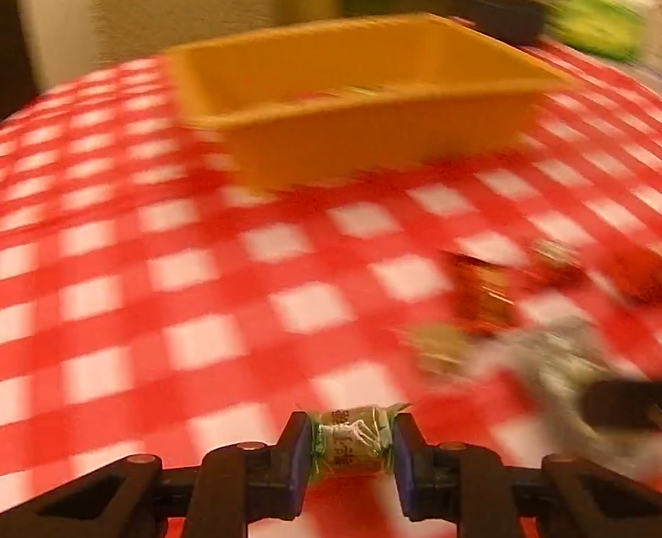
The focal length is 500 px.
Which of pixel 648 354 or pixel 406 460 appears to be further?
pixel 648 354

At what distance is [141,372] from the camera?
220mm

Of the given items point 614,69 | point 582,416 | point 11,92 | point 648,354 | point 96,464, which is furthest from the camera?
point 11,92

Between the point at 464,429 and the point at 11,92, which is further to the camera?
the point at 11,92

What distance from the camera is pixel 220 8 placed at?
1.098 metres

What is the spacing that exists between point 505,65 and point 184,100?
0.864 feet

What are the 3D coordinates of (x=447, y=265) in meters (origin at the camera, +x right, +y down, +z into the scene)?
(0.059, -0.002, 0.250)

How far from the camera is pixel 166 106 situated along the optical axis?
457 millimetres

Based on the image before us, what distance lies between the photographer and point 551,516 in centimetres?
7.9

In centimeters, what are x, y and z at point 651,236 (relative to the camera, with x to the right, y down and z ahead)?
(21.5, -2.5, 29.0)

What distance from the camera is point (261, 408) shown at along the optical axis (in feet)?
0.670

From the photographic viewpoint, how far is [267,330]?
23.8 cm

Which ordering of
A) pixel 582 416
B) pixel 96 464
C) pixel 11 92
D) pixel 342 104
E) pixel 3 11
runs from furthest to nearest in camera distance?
pixel 11 92 > pixel 3 11 > pixel 342 104 > pixel 96 464 > pixel 582 416

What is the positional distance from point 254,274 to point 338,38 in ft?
0.936

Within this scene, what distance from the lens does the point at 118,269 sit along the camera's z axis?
0.274 metres

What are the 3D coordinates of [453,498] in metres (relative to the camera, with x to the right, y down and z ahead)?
(0.024, 0.044, 0.088)

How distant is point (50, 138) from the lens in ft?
1.420

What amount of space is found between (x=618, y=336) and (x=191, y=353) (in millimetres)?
212

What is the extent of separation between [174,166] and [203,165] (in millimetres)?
23

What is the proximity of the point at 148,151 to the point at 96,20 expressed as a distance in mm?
867

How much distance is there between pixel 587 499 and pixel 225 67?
0.437 meters

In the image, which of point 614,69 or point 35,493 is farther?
point 614,69

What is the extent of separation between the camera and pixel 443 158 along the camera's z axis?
357mm
